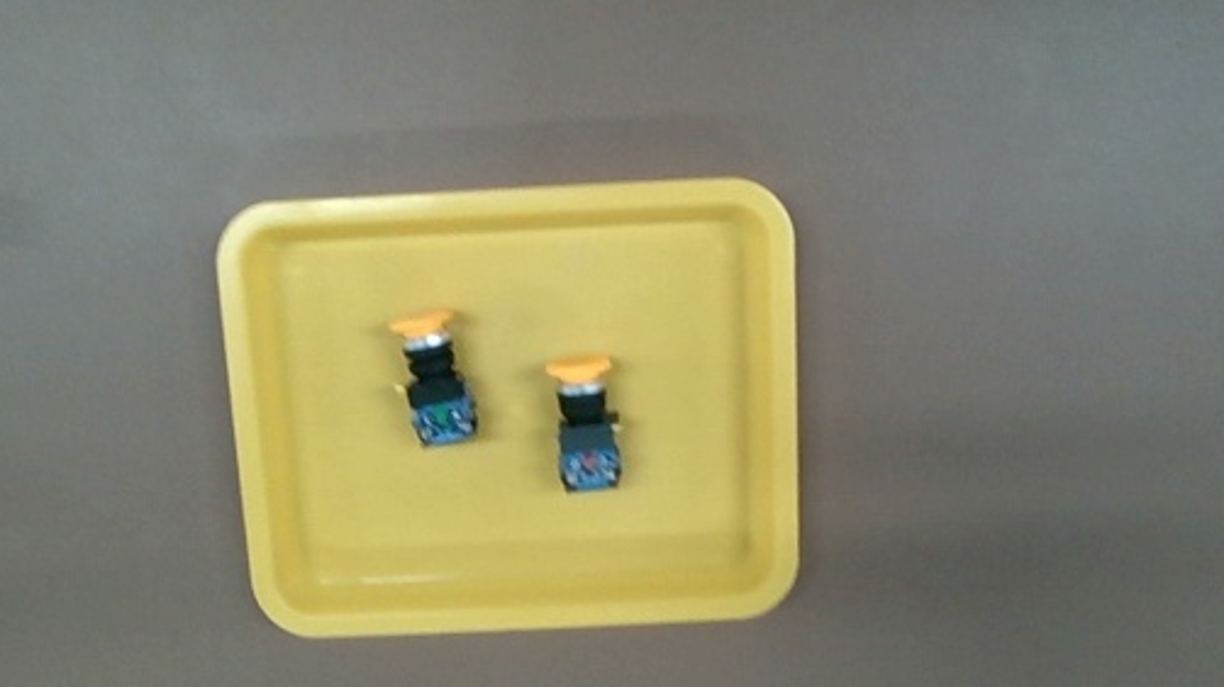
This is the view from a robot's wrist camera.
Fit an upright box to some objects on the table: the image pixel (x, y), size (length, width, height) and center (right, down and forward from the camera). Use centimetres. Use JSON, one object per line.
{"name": "yellow tray", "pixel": [354, 527], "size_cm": [33.2, 26.4, 2.5], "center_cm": [-5.8, 4.3, 56.8]}

